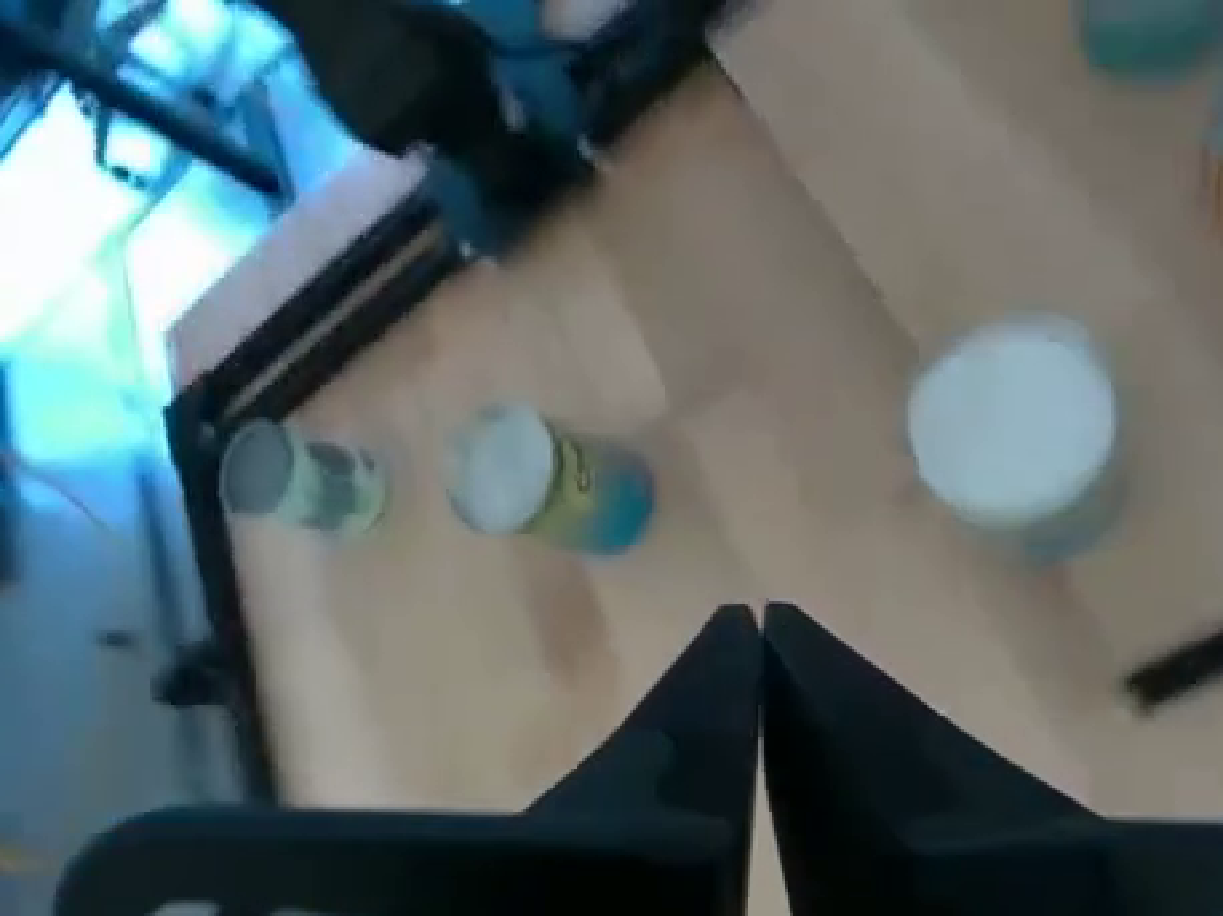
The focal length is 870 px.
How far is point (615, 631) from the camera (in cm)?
49.6
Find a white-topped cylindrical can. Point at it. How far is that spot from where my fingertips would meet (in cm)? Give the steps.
Where the fingertips would meet: at (749, 639), depth ≈ 11.0 cm
White-topped cylindrical can: at (1016, 425), depth ≈ 27.0 cm
Forward = object depth − fingertip depth = 27.0 − 11.0 = 16.0 cm
Right of the fingertips ≈ 9.9 cm
Down from the fingertips ≈ -3.9 cm
Distance = √(forward² + right² + down²) = √(16.0² + 9.9² + (-3.9)²) = 19.2 cm
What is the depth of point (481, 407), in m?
0.581
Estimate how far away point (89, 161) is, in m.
2.730
